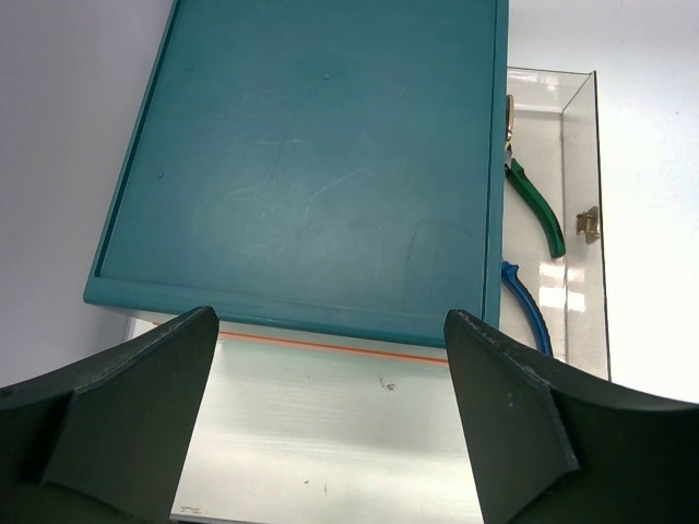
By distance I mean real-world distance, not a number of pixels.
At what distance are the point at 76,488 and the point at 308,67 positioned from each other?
10.06 inches

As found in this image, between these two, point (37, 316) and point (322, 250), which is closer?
point (322, 250)

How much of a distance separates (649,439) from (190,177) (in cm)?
24.6

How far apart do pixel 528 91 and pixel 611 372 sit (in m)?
0.338

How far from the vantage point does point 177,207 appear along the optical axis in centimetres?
24.4

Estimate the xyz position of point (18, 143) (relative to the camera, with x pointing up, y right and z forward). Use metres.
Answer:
(0.106, -0.274, 0.353)

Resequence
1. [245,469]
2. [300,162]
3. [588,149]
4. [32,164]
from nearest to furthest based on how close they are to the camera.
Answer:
[300,162] < [32,164] < [245,469] < [588,149]

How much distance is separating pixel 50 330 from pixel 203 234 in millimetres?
274

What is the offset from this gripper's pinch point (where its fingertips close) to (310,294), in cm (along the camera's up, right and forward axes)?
(0.4, -1.2, 7.7)

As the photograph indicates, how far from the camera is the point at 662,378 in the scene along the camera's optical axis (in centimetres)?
41.8

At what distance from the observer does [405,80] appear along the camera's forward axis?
0.260 metres

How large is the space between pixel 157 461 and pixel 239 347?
35.8 cm

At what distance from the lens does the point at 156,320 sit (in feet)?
0.894

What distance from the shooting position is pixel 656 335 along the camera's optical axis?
429 mm

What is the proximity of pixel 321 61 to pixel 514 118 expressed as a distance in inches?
12.99

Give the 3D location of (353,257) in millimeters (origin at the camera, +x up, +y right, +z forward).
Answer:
(7, 5, 231)

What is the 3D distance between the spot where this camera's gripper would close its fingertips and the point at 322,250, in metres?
0.088

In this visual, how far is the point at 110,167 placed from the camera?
469 mm

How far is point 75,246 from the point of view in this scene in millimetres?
428

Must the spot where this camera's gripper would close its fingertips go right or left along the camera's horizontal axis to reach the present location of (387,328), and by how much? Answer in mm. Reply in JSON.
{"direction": "right", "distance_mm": 27}

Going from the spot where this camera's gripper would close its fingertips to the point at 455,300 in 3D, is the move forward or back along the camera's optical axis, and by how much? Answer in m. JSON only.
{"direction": "forward", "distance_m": 0.071}

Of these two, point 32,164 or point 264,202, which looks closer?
point 264,202

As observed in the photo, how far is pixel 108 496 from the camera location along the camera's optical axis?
82mm

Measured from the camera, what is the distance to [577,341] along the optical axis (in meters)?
0.433

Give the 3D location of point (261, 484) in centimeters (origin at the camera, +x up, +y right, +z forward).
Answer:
(-21.1, -8.2, 41.6)

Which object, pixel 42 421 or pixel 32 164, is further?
pixel 32 164

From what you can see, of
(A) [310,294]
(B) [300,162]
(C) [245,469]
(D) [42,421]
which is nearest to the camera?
(D) [42,421]
